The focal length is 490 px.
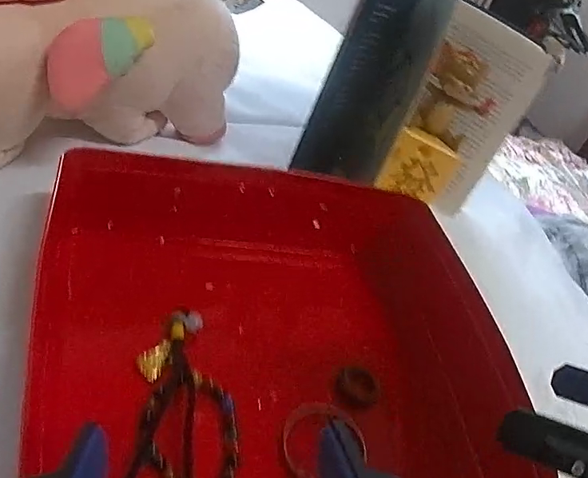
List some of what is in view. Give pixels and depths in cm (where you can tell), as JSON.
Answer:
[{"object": "pink plush unicorn", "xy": [51, 61], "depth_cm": 26.6}, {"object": "black cord necklace", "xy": [167, 428]}, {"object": "beaded bracelet", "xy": [215, 444]}]

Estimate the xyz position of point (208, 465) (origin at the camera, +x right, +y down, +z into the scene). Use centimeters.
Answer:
(-4.0, 10.9, 21.7)

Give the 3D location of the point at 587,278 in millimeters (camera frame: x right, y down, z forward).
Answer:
(560, 51, 810)

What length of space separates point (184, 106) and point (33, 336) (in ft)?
0.87

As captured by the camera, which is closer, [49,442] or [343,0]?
[49,442]

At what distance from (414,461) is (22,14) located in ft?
1.22

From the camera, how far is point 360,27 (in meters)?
0.33

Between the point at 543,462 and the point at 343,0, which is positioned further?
the point at 343,0

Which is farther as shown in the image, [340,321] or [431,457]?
[340,321]

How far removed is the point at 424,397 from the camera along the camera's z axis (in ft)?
0.99

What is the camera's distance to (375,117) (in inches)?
14.65

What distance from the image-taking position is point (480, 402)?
27.0 cm

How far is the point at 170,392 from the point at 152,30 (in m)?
0.24

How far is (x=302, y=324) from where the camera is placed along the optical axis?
12.37 inches

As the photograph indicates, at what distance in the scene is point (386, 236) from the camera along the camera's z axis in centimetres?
36.7

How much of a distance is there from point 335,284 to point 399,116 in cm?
13.4

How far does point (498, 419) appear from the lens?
0.25 metres

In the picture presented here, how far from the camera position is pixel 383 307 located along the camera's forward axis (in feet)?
1.16
